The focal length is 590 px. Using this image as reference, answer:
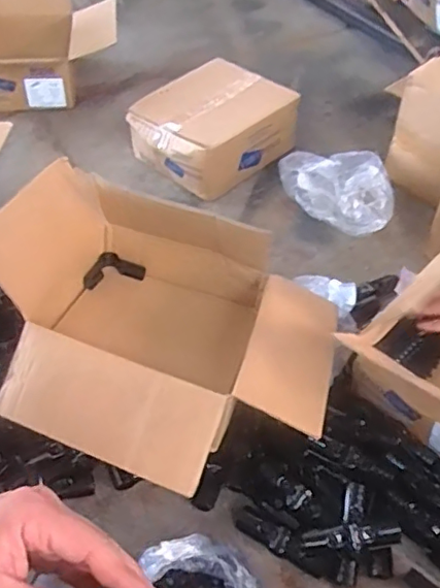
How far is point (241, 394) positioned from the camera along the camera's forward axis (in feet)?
2.590

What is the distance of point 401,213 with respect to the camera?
4.290 ft

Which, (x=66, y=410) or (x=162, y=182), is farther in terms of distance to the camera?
(x=162, y=182)

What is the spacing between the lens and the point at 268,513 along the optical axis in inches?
32.68

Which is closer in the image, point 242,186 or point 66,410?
point 66,410

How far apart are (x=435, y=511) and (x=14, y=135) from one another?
4.202 feet

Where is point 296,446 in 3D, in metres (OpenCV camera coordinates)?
(0.111, 0.223, 0.874)

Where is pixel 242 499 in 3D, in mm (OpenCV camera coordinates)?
(31, 294, 849)

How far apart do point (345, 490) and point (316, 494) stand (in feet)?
0.134

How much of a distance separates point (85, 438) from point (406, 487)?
44.5cm

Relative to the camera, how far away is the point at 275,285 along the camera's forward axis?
3.071 ft

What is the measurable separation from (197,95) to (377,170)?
0.448 m

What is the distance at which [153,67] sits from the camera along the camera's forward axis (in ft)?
5.757

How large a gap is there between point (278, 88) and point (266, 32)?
2.076 feet

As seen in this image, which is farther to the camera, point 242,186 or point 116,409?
point 242,186

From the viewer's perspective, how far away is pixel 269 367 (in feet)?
2.669

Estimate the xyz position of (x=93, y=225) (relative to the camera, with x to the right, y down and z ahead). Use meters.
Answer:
(-0.227, -0.123, 1.033)

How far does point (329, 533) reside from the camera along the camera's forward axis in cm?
78.7

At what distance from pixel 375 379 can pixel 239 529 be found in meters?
0.295

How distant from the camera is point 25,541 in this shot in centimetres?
33.8

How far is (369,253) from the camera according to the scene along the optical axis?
123.1 cm
